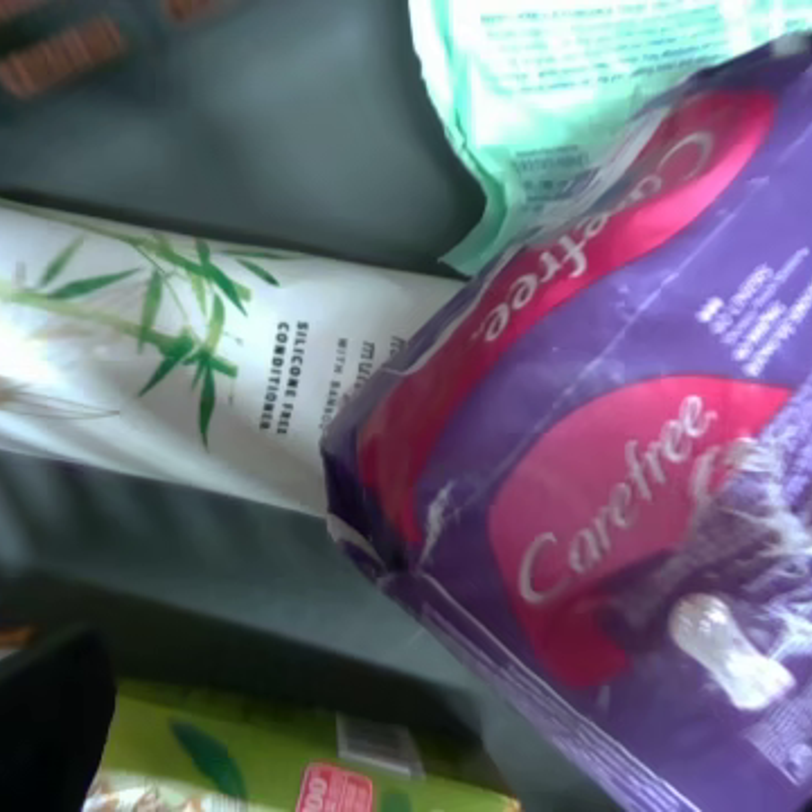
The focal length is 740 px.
> To push the pale green packet at (542,68) aside, should the gripper travel along the right or left part of the frame?
Right.
> If this photo were mirrored horizontally, which would appear on the right, the purple packet at (684,461) or the pale green packet at (542,68)?
The pale green packet.
> A curtain is raised over the photo from its bottom edge. Which of the purple packet at (684,461) or the pale green packet at (542,68) gets covered first?
The purple packet.
> If you stood where the camera is, facing the same way, which way, left or right, would you turn your head to look straight at the purple packet at (684,461)?
Right.
